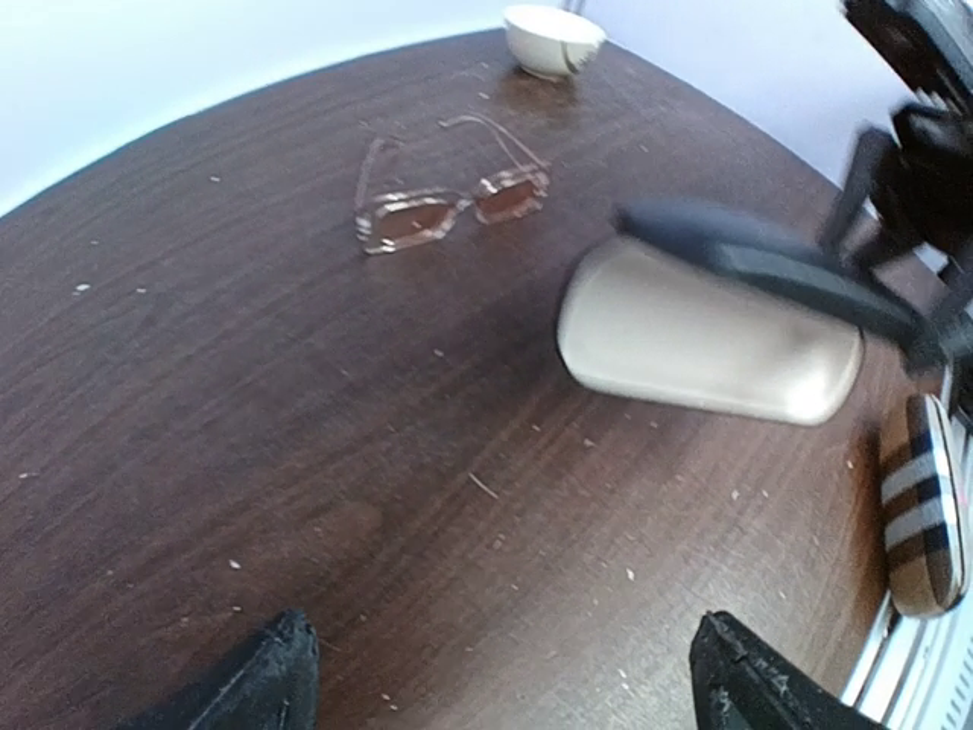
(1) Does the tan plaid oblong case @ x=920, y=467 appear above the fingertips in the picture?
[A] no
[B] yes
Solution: B
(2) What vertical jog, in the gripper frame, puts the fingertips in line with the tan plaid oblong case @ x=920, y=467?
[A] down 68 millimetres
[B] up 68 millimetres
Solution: A
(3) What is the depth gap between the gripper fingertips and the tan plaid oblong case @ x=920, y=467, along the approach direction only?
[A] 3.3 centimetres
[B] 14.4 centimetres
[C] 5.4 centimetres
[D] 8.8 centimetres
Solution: B
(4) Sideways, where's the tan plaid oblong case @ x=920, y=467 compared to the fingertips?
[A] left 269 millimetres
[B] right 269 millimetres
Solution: B
